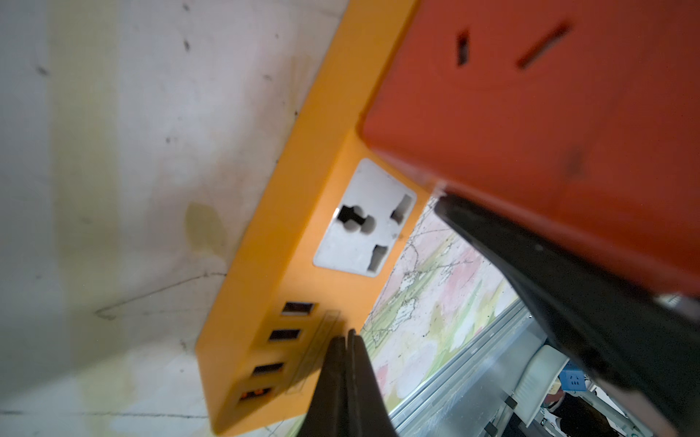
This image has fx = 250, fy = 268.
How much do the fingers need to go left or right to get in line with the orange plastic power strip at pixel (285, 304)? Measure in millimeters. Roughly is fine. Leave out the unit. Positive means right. -18
